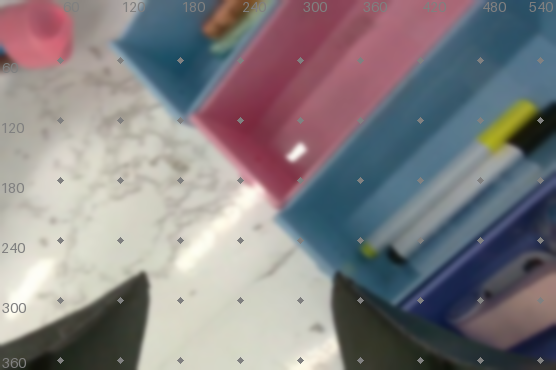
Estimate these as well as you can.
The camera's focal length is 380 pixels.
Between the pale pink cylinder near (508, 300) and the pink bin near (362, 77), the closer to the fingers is the pale pink cylinder.
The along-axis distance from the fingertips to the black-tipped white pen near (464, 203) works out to 3 inches.
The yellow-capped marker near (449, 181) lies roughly 6 inches from the fingertips.
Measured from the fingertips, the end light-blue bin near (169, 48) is 8 inches away.
